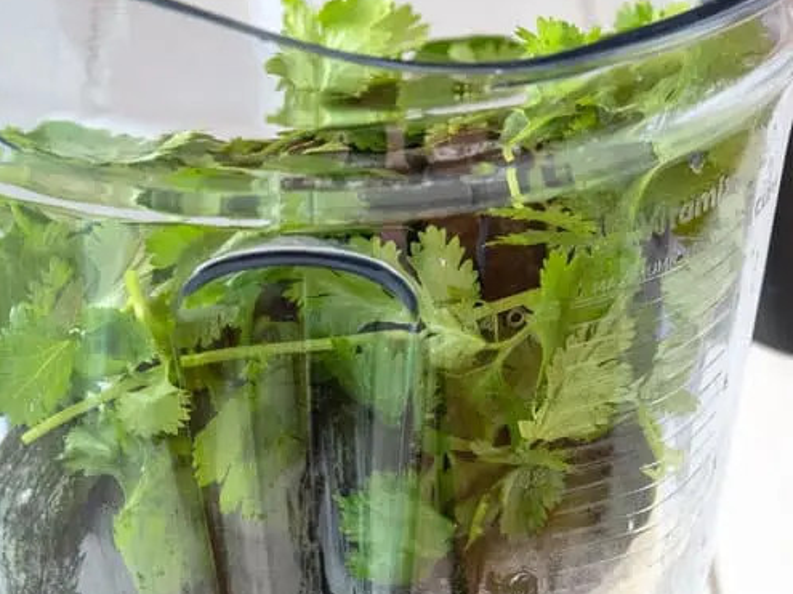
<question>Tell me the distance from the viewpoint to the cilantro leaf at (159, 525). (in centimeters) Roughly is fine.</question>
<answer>Approx. 46 cm</answer>
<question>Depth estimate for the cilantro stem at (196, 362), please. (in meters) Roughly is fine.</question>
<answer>Approx. 0.45 m</answer>
